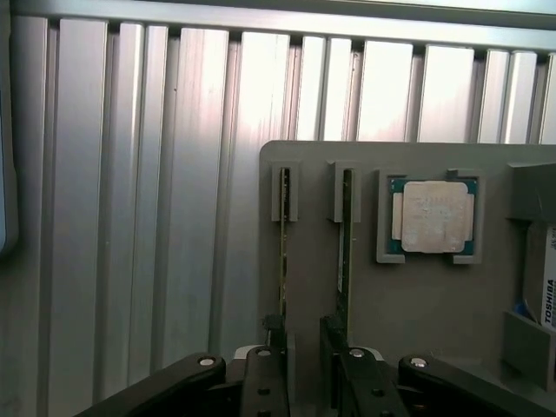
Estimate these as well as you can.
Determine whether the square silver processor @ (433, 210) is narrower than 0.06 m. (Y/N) Y
